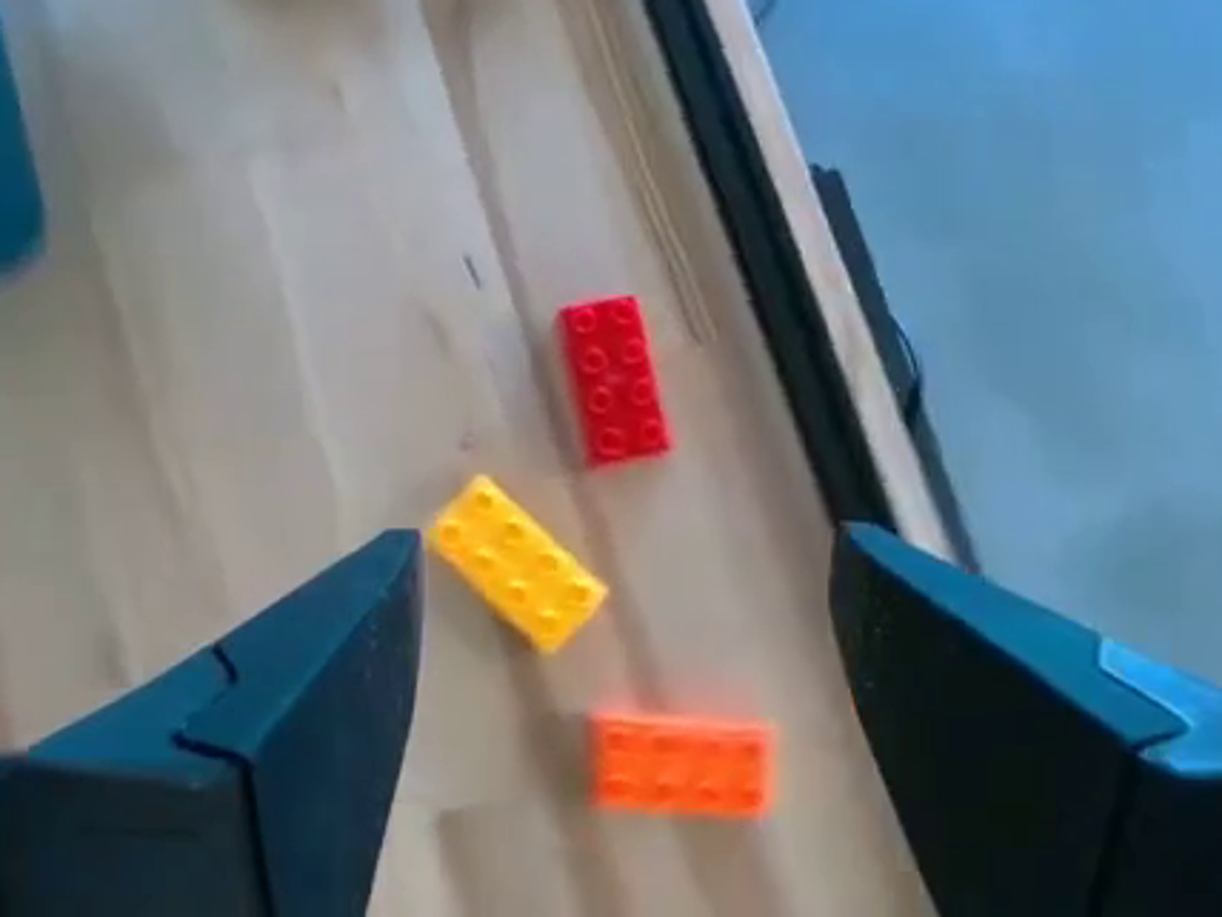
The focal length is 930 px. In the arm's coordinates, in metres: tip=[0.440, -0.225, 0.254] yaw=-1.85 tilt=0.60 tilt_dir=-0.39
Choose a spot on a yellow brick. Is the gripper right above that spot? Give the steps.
Yellow brick: pixel (541, 589)
Where the gripper would land: (530, 608)
Offset right in the picture ~ 0.004 m
Offset up in the picture ~ 0.006 m
Picture right, in the arm's axes = (cos(yaw), sin(yaw)) = (cos(-1.85), sin(-1.85)) = (-0.276, -0.961)
Picture up, in the arm's axes = (-sin(yaw), cos(yaw)) = (0.961, -0.276)
Move = offset right * picture right + offset up * picture up = 0.004 * (-0.276, -0.961) + 0.006 * (0.961, -0.276) = (0.005, -0.005) m
New position = tip + move = (0.440, -0.225) + (0.005, -0.005) = (0.445, -0.230) m
Length of the move = sqrt(0.005**2 + (-0.005)**2) = 0.007 m
Lined up (within 0.02 m)? 0.007 < 0.02, so yes
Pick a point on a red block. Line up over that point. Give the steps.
Red block: pixel (603, 327)
Where the gripper would land: (530, 608)
Offset right in the picture ~ 0.028 m
Offset up in the picture ~ 0.108 m
Picture right, in the arm's axes = (cos(yaw), sin(yaw)) = (cos(-1.85), sin(-1.85)) = (-0.276, -0.961)
Picture up, in the arm's axes = (-sin(yaw), cos(yaw)) = (0.961, -0.276)
Move = offset right * picture right + offset up * picture up = 0.028 * (-0.276, -0.961) + 0.108 * (0.961, -0.276) = (0.096, -0.057) m
New position = tip + move = (0.440, -0.225) + (0.096, -0.057) = (0.536, -0.282) m
Length of the move = sqrt(0.096**2 + (-0.057)**2) = 0.112 m
Already lined up (within 0.02 m)? 0.112 >= 0.02, so no
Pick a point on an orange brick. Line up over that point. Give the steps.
Orange brick: pixel (680, 764)
Where the gripper would land: (530, 608)
Offset right in the picture ~ 0.055 m
Offset up in the picture ~ -0.055 m
Picture right, in the arm's axes = (cos(yaw), sin(yaw)) = (cos(-1.85), sin(-1.85)) = (-0.276, -0.961)
Picture up, in the arm's axes = (-sin(yaw), cos(yaw)) = (0.961, -0.276)
Move = offset right * picture right + offset up * picture up = 0.055 * (-0.276, -0.961) + (-0.055) * (0.961, -0.276) = (-0.068, -0.038) m
New position = tip + move = (0.440, -0.225) + (-0.068, -0.038) = (0.372, -0.263) m
Length of the move = sqrt((-0.068)**2 + (-0.038)**2) = 0.078 m
Already lined up (within 0.02 m)? 0.078 >= 0.02, so no
